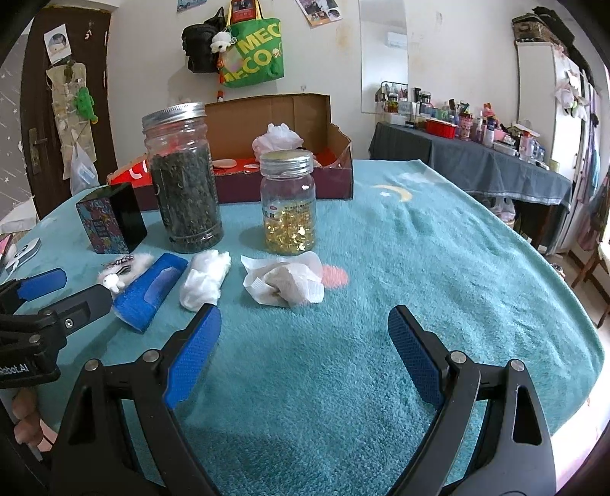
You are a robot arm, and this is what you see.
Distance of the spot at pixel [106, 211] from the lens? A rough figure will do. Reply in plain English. Along the camera's viewing axis, the spot at pixel [106, 211] is 17 cm out.
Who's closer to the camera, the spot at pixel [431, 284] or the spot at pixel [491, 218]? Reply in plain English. For the spot at pixel [431, 284] versus the spot at pixel [491, 218], closer to the camera is the spot at pixel [431, 284].
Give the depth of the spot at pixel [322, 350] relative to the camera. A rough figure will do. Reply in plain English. The distance from the camera to the spot at pixel [322, 350] is 12 cm.
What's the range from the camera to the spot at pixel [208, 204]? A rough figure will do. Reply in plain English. The spot at pixel [208, 204] appears at a camera distance of 19 cm.
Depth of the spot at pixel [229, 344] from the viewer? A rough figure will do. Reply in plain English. The camera's distance to the spot at pixel [229, 344] comes out to 12 cm.
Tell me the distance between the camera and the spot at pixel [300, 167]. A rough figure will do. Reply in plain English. The camera's distance to the spot at pixel [300, 167] comes out to 16 cm.
